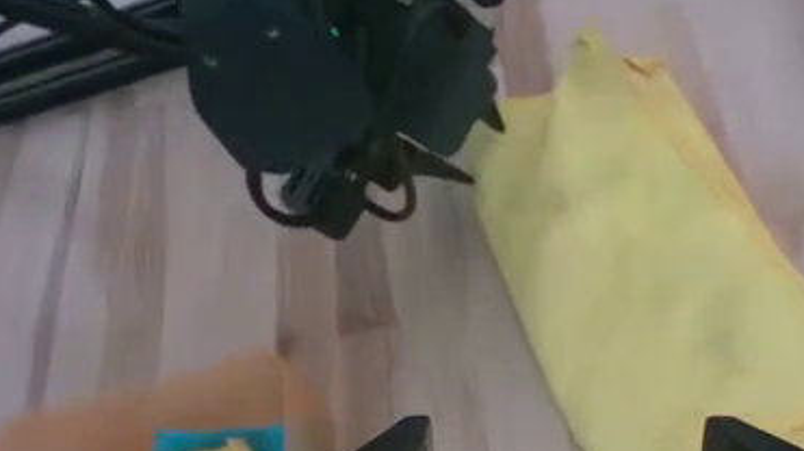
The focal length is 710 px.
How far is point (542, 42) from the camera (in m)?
0.50
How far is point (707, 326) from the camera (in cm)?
38.6
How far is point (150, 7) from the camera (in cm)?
58.3
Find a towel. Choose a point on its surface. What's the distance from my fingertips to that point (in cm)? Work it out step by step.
Where the fingertips would meet: at (569, 440), depth ≈ 10.9 cm
Towel: at (683, 330), depth ≈ 38.8 cm
Ahead = object depth - fingertip depth = 38.8 - 10.9 = 27.9 cm
Right of the fingertips ≈ 9.0 cm
Down from the fingertips ≈ -1.3 cm
Distance = √(ahead² + right² + down²) = √(27.9² + 9.0² + (-1.3)²) = 29.3 cm
